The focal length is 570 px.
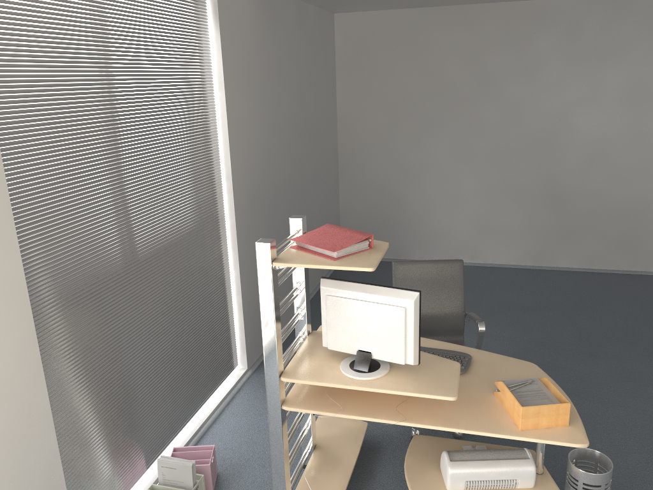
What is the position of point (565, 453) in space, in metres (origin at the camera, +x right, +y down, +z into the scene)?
(1.47, 1.29, 3.48)

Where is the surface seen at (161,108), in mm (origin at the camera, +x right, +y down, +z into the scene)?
(-967, -796, 3306)

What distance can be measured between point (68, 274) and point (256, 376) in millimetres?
2209

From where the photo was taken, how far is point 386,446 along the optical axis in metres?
3.61

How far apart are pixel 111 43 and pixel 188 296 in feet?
5.31

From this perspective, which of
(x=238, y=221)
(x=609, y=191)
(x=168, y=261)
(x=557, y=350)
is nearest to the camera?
(x=168, y=261)

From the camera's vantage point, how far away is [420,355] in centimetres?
290

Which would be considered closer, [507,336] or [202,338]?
[202,338]

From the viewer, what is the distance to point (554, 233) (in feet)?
21.7

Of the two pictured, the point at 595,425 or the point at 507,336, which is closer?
the point at 595,425

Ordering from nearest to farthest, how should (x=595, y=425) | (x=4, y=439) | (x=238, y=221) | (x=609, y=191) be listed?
(x=4, y=439)
(x=595, y=425)
(x=238, y=221)
(x=609, y=191)

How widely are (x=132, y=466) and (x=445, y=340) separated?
2.13m

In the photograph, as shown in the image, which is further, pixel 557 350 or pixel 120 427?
pixel 557 350

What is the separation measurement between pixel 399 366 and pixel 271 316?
69cm

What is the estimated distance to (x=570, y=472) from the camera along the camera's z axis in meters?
2.86

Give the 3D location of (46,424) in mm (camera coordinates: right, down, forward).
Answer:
(-1206, 775, 2440)

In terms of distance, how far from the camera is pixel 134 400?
125 inches

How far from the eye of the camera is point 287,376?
274cm

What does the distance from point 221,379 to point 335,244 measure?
208 centimetres

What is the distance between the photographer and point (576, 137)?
627cm

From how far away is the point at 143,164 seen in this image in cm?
316

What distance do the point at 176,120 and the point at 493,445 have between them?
2658 mm

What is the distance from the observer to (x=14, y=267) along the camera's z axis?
2234 millimetres
